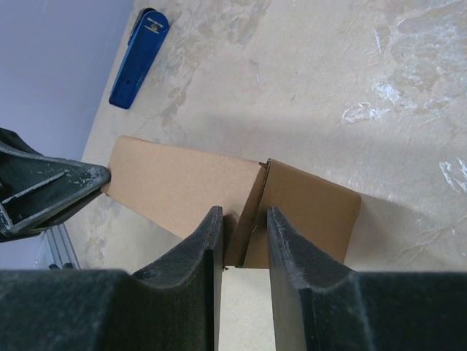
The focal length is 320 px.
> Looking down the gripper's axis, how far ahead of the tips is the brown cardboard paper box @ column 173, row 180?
0.032 meters
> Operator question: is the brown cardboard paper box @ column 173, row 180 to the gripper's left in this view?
yes
